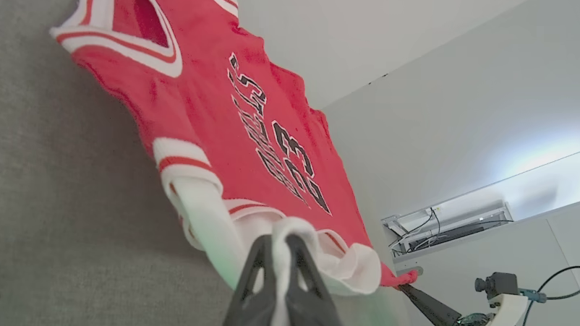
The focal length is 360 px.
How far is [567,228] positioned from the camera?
44.07 inches

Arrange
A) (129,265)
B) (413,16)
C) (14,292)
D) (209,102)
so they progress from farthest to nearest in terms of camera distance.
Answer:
(413,16) > (209,102) > (129,265) > (14,292)

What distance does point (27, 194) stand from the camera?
0.495 feet

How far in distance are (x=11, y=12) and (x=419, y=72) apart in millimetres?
761

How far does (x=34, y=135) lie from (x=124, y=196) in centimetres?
5.1

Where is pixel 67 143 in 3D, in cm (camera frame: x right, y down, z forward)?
(-11.2, -1.0, 17.7)

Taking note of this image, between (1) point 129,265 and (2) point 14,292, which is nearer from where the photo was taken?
(2) point 14,292

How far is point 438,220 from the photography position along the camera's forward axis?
1800 millimetres

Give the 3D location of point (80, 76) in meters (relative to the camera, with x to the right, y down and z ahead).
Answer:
(-0.119, -0.049, 0.203)

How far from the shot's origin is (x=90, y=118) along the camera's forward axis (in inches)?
7.68

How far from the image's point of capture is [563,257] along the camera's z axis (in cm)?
110.0

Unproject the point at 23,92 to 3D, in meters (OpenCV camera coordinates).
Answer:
(-0.129, -0.034, 0.169)

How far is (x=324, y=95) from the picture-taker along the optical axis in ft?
2.712

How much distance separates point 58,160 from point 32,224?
0.035 metres

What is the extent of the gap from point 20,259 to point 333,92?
74.2 cm

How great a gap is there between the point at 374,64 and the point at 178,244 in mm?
666

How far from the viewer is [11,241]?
0.453 feet

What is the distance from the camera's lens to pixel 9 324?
0.415ft

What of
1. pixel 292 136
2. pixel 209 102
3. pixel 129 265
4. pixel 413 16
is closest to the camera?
pixel 129 265

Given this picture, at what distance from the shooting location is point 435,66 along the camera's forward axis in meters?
0.792

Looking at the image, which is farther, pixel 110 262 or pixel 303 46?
pixel 303 46

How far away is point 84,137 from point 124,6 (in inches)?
4.22

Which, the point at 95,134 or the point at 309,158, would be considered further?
the point at 309,158
